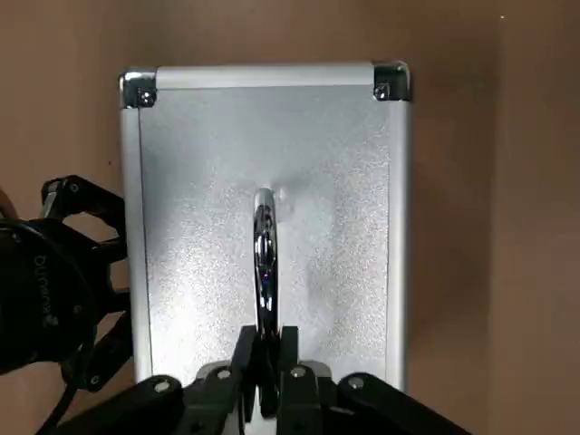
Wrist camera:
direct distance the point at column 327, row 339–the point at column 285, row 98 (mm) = 128
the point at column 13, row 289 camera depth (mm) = 180
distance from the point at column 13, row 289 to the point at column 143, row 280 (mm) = 65
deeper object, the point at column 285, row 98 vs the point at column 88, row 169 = point at column 88, row 169
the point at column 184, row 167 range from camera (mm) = 182
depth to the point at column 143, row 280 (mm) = 189
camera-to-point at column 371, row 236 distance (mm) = 181
